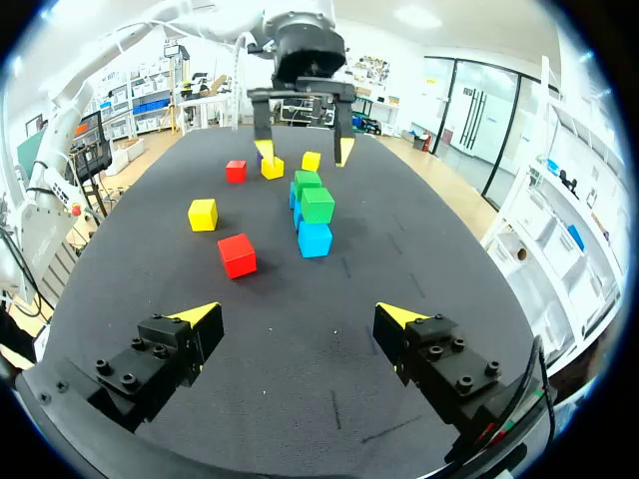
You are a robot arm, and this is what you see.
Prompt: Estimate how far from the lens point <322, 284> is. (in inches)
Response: About 8.3 in.

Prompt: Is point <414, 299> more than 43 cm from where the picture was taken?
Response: No

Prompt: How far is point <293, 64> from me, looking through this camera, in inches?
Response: Close to 6.5 in.

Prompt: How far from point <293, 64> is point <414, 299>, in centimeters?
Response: Best guess: 28.5 cm.

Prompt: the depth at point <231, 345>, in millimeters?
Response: About 151 mm.

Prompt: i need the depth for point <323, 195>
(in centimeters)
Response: About 23.1 cm from the camera.

